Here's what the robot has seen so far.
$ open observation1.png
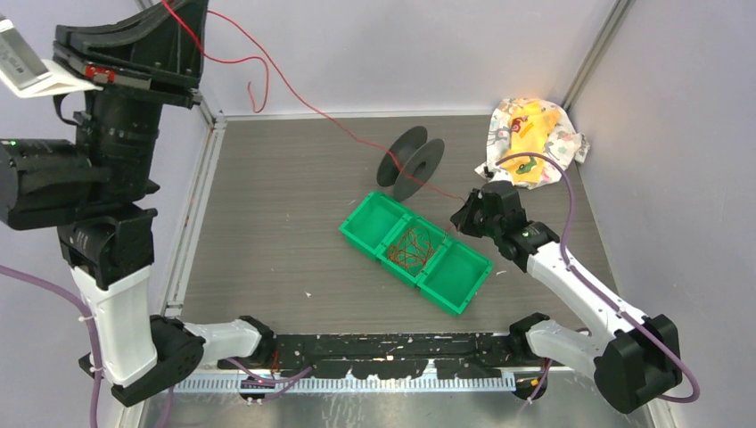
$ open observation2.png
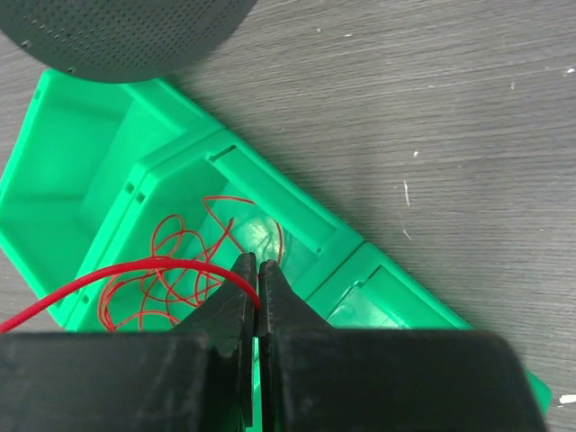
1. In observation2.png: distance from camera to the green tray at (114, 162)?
13.5 in
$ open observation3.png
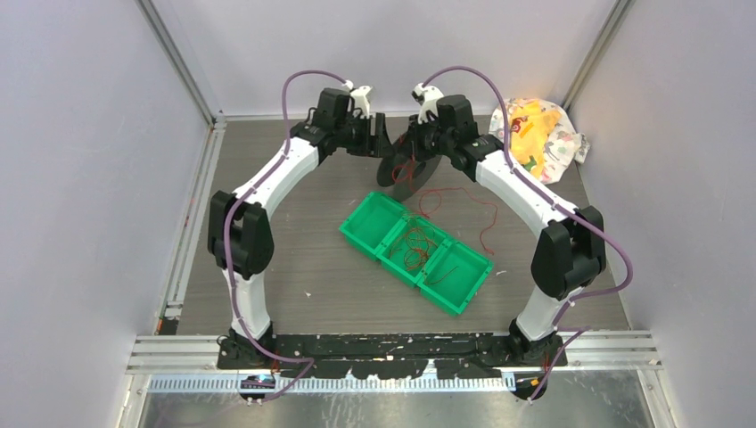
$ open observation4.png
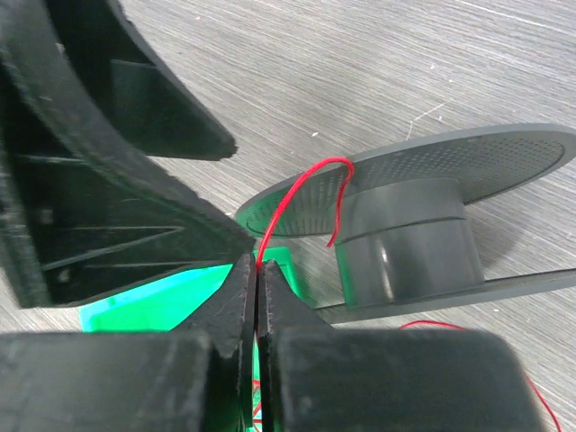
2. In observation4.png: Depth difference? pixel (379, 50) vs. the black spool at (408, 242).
6.7 in
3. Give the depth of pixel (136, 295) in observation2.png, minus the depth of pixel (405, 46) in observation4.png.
-2.8 in
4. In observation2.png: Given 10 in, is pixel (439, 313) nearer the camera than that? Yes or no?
yes
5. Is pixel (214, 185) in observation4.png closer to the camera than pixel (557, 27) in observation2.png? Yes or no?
no
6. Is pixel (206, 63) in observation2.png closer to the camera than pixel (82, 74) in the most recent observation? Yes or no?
no
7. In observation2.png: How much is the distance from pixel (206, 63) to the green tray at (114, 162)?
4.8 in
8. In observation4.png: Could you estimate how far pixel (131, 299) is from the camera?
12.4 in
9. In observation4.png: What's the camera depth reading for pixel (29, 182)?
3.9 in
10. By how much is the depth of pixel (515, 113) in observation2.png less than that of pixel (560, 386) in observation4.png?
2.7 in
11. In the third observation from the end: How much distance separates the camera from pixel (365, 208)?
10.3 in
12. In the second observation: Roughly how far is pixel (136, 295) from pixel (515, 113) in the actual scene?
11.3 in
